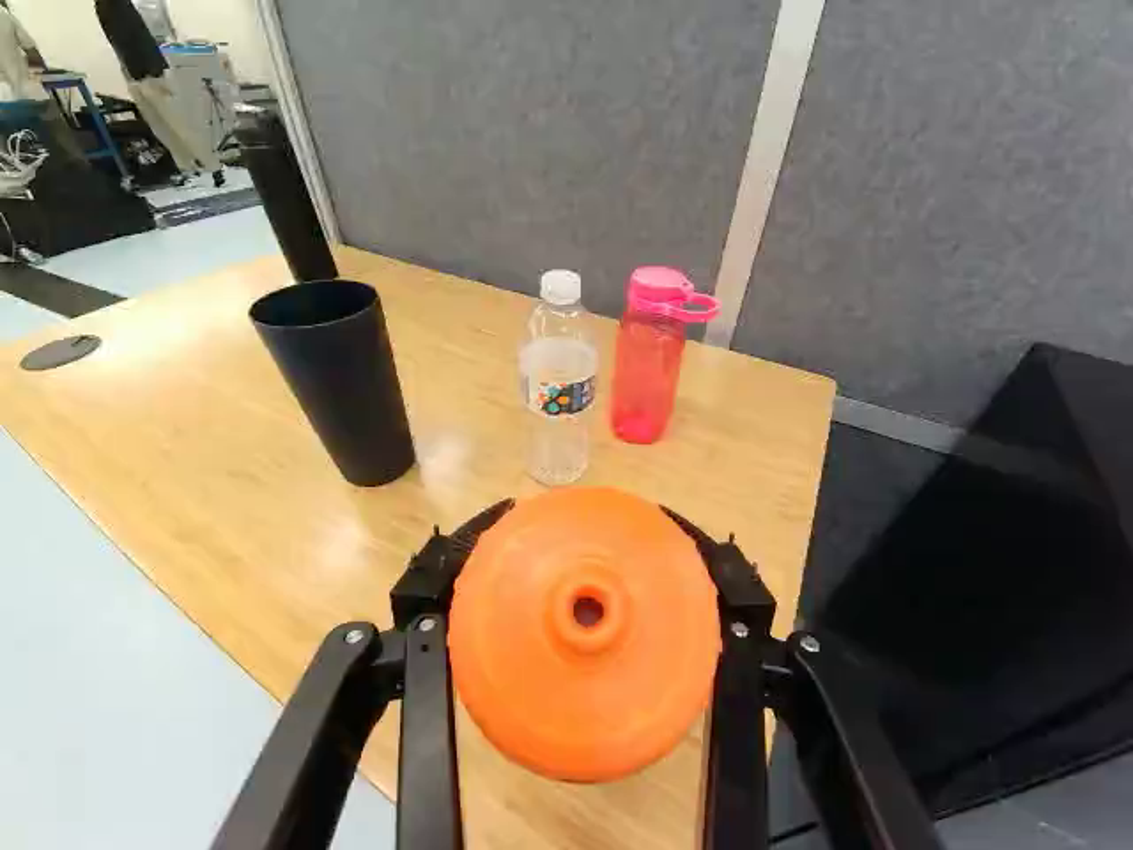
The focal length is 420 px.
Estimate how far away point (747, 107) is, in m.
0.480
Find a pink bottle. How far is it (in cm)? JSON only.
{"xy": [662, 301], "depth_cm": 36.3}
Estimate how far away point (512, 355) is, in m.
0.596
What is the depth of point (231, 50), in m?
4.778
